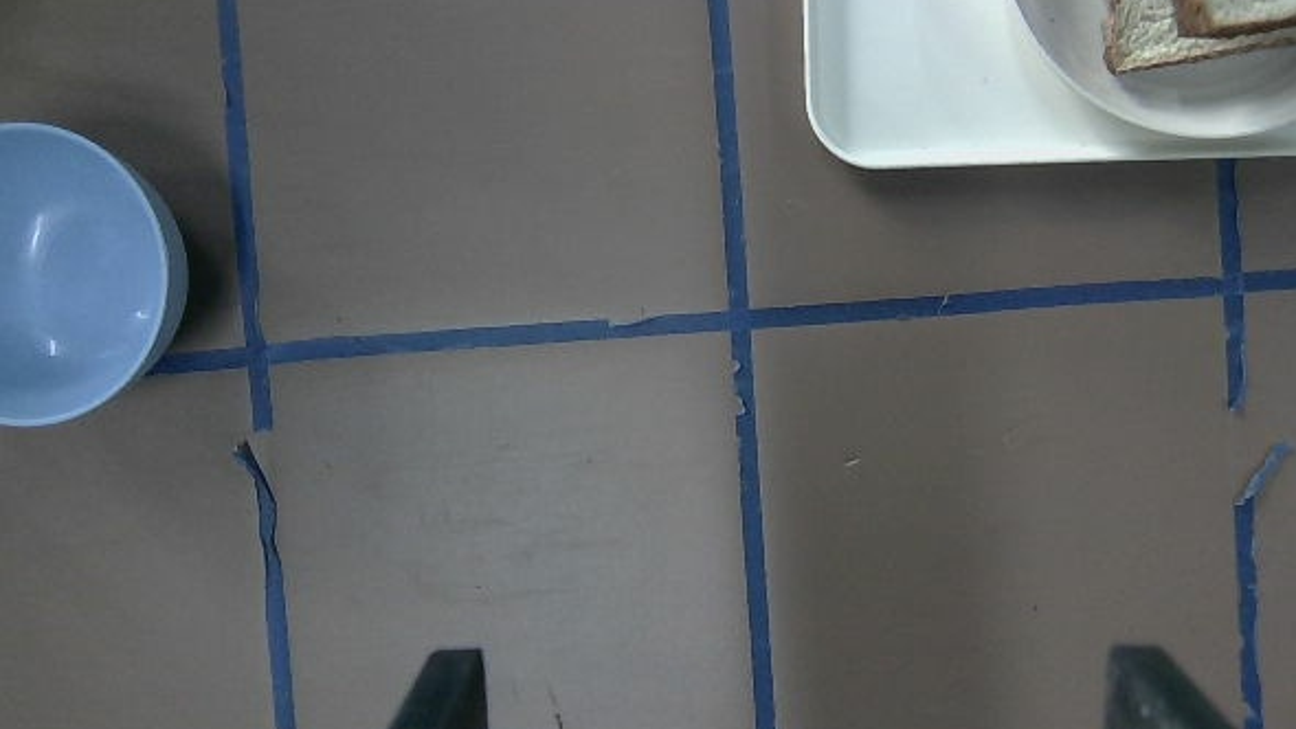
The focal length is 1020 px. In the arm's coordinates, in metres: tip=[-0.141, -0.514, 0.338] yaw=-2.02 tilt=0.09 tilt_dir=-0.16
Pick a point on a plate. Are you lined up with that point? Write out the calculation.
Plate: pixel (1246, 95)
Where the gripper would land: (752, 408)
Gap right in the image ≈ 0.238 m
Gap up in the image ≈ 0.149 m
Image right, in the arm's axes = (cos(yaw), sin(yaw)) = (cos(-2.02), sin(-2.02)) = (-0.434, -0.901)
Image up, in the arm's axes = (-sin(yaw), cos(yaw)) = (0.901, -0.434)
Move = gap right × image right + gap up × image up = 0.238 × (-0.434, -0.901) + 0.149 × (0.901, -0.434) = (0.031, -0.279) m
Target = tip + move = (-0.141, -0.514) + (0.031, -0.279) = (-0.110, -0.793) m
Distance to move = √(0.031² + (-0.279)²) = 0.281 m
Lined up (within 0.02 m)? 0.281 ≥ 0.02, so no
